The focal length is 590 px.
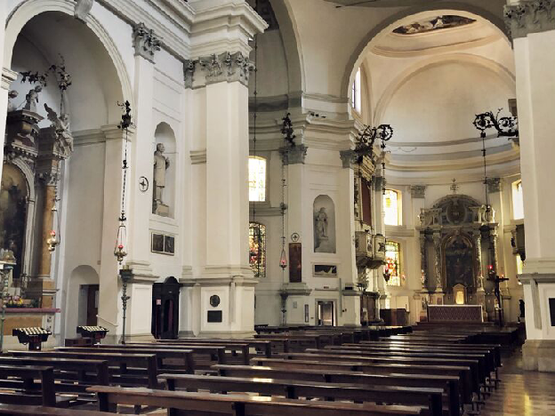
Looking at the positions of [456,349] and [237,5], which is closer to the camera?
[456,349]

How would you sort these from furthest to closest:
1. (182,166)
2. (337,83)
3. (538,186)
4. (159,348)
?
(337,83) > (182,166) > (538,186) > (159,348)

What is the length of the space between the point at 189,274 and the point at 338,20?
43.7 feet

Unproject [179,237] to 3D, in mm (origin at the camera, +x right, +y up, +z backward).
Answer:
(-2531, -767, -15261)

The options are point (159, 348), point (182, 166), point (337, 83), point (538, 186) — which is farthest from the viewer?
point (337, 83)

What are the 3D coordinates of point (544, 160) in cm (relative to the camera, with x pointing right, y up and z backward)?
(539, 96, -1204)

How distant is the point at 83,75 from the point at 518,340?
1711 centimetres

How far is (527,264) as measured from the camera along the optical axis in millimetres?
11807

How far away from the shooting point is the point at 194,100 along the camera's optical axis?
16.0m

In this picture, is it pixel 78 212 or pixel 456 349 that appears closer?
pixel 456 349

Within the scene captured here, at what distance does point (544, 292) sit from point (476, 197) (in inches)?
794

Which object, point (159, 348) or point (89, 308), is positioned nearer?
point (159, 348)

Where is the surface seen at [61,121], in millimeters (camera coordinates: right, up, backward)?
(-4874, 1960, -13368)

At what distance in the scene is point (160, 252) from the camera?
14.4 meters

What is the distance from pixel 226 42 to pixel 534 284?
31.3 ft

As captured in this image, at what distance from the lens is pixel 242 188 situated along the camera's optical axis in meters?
15.4

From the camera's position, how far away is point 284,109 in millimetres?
22723

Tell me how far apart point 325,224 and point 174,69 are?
9.47m

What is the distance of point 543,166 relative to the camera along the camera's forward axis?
12.0 metres

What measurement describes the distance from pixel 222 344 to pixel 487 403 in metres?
3.93

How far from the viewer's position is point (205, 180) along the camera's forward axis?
15.6 metres

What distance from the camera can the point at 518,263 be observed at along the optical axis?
29197 millimetres

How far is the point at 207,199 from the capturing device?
1525 cm
